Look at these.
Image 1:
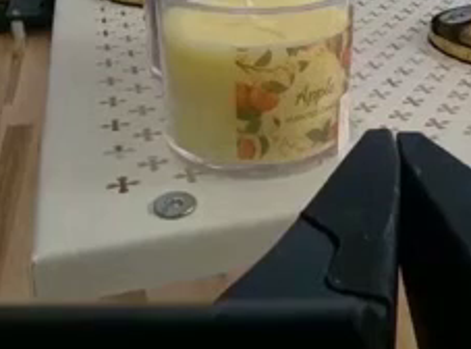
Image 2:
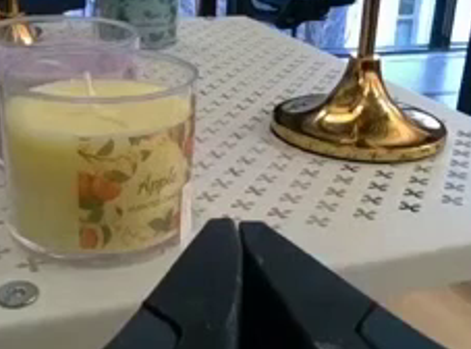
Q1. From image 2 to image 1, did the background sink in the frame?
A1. no

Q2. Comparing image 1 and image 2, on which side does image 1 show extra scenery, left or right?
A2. left

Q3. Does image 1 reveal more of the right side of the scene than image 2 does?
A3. no

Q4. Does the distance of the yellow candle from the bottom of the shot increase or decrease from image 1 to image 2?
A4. decrease

